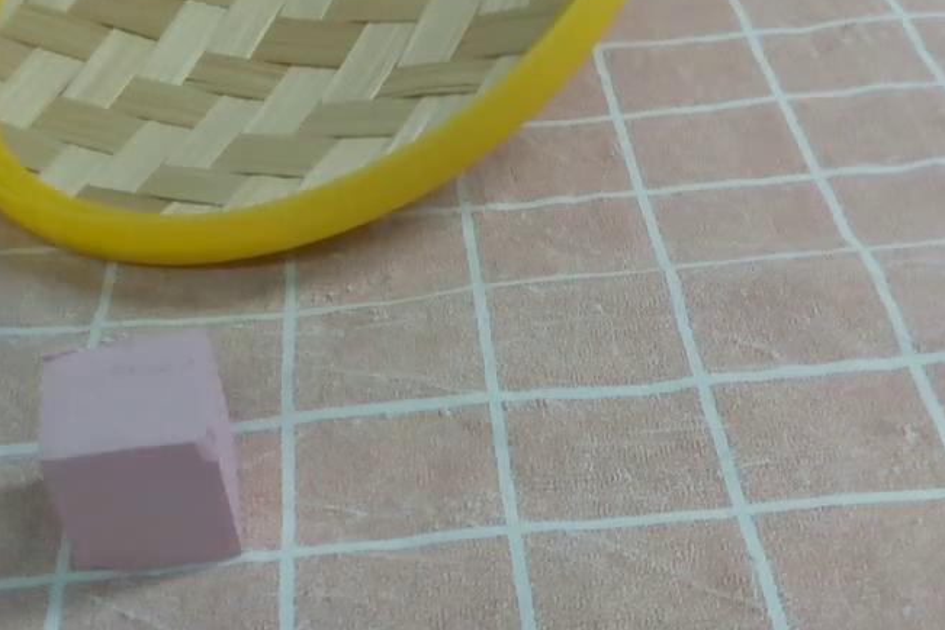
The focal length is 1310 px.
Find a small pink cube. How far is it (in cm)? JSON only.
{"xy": [137, 444], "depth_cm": 25.6}
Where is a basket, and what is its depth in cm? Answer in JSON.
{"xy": [208, 96], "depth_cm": 39.2}
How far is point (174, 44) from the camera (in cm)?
41.0
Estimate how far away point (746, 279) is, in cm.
33.0
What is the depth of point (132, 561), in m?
0.28
